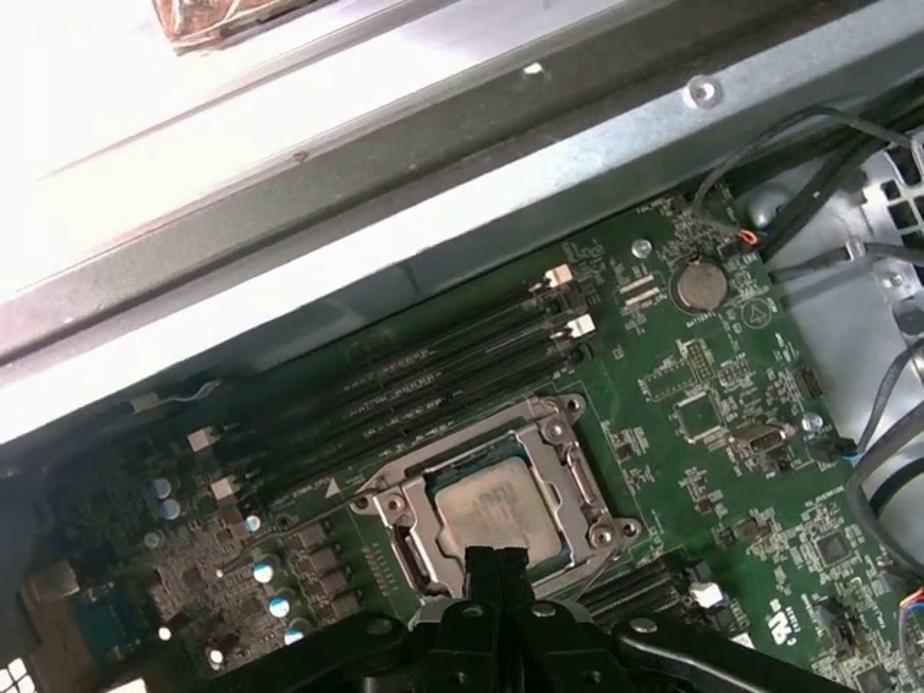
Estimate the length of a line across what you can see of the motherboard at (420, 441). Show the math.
Physical size: about 28.1 cm
Opposite edges: (134, 438), (848, 446)
Size in the image = sqrt((848 - 134)^2 + (446 - 438)^2) = 714 px
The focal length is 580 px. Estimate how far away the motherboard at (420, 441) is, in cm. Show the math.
Depth = focal length * physical size / size in the image = 580 * 28.1 / 714 = 22.8 cm
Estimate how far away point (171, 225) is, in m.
0.081
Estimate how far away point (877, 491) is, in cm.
24.4
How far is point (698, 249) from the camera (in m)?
0.235
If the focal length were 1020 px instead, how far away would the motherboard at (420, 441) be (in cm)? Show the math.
Depth = focal length * physical size / size in the image = 1020 * 28.1 / 714 = 40.1 cm
